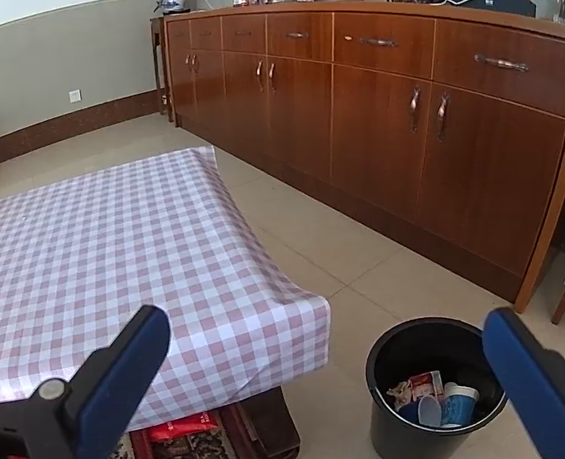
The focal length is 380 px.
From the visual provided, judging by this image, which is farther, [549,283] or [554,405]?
[549,283]

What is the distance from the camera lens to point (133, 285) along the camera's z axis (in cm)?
42.4

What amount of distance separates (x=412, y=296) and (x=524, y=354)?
99.5 cm

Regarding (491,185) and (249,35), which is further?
(249,35)

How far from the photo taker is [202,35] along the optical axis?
69.10 inches

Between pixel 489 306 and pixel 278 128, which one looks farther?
pixel 278 128

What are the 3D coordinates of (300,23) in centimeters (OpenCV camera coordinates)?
(5.0, -71.9, 117.4)

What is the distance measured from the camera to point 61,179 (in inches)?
74.21

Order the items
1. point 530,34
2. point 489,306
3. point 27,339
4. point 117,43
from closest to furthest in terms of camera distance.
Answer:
point 27,339
point 530,34
point 489,306
point 117,43

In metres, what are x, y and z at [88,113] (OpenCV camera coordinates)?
(-1.507, -0.850, 2.500)

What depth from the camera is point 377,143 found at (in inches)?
43.98

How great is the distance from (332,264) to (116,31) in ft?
7.894

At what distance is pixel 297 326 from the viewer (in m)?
0.392

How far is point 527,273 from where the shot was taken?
32.96 inches

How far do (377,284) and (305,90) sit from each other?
72.8 cm

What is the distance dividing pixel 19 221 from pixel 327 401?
28.32 inches

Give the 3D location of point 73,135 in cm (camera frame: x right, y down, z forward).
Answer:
(-162.4, -68.4, 250.2)

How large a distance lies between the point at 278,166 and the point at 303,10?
689mm

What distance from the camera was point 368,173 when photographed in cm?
120.3

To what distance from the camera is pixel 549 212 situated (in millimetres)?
735

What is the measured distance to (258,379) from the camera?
1.387 ft

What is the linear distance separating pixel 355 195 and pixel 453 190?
0.402m

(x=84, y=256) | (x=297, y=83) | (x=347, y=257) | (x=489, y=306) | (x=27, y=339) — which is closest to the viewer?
(x=27, y=339)
